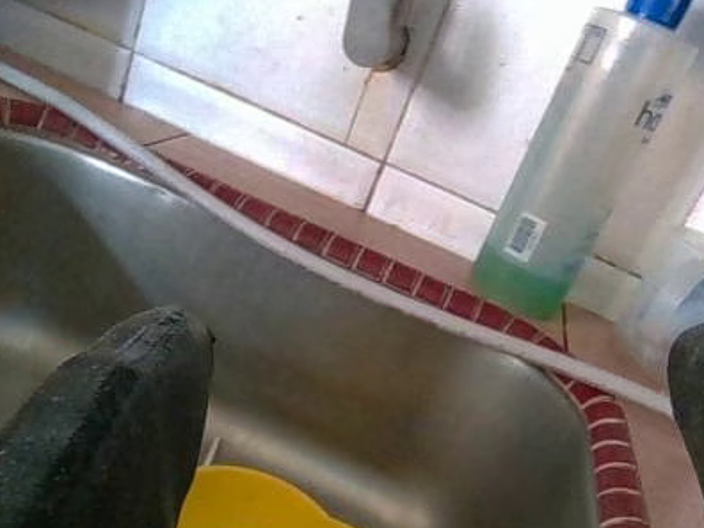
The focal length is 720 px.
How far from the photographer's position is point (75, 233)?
44.2 cm

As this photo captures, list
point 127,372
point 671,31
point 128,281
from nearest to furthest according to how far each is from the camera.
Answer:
1. point 127,372
2. point 671,31
3. point 128,281

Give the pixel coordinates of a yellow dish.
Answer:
[269, 520]

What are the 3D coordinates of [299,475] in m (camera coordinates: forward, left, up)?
(0.440, 0.033, -0.133)

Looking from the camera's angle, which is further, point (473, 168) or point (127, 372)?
point (473, 168)

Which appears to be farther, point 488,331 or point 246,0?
point 246,0

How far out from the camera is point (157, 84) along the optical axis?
1.665 ft

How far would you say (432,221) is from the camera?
0.497 meters

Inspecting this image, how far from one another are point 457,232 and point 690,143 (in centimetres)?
16.0

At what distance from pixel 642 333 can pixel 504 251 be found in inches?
3.80

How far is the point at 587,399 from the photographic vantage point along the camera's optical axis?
38.5cm

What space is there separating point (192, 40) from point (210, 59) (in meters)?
0.017

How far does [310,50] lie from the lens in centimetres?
48.3

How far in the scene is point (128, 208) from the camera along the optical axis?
433 millimetres

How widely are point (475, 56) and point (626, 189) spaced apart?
130 mm

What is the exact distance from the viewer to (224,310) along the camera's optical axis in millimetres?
437

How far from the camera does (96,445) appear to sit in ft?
0.216

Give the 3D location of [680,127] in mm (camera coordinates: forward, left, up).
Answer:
(451, -209, 87)
